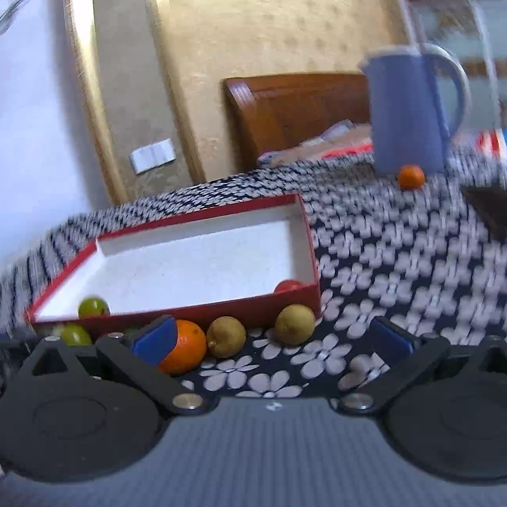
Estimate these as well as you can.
Which one, the blue jug or the yellowish fruit at (x=295, y=323), is not the leftmost of the two? Answer in JSON.

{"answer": "the blue jug"}

Which of the blue jug or the yellowish fruit at (x=295, y=323) would throw a shadow covering less area if both stood equally far from a single light? Answer in JSON.

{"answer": "the yellowish fruit"}

If a sorter got both items wrong, which would it have put in the 'large' bin: the yellowish fruit at (x=295, y=323) or the blue jug? Answer in JSON.

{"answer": "the yellowish fruit"}

If the picture were rotated 270 degrees clockwise, would the blue jug appear below or above the yellowish fruit at (x=295, y=323)? Answer in JSON.

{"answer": "above"}

If the blue jug and the yellowish fruit at (x=295, y=323) were lined up directly in front of the lens without changing how far each is from it, which would be at least partly hidden, the yellowish fruit at (x=295, y=323) or the blue jug? Answer in JSON.

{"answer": "the blue jug"}

Comparing closeness to the camera, which of these claims is a mistake: the yellowish fruit at (x=295, y=323) is nearer or the blue jug is nearer? Answer in JSON.

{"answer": "the blue jug is nearer"}

